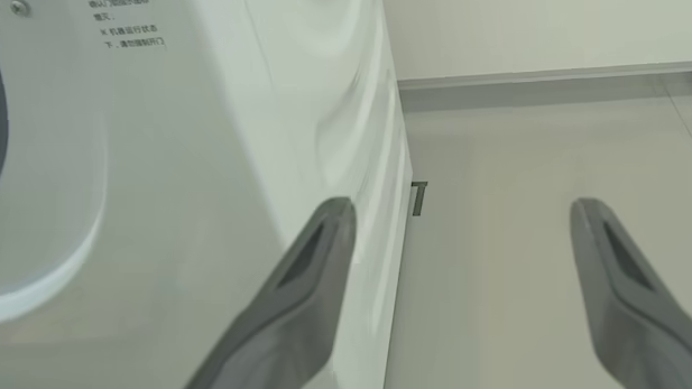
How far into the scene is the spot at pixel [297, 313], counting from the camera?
That's 8.3 centimetres.
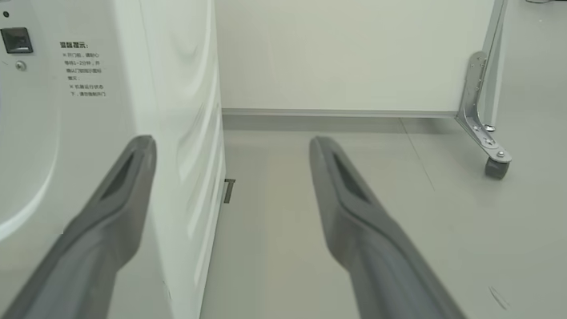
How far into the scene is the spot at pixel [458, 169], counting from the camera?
That's 96.5 centimetres.
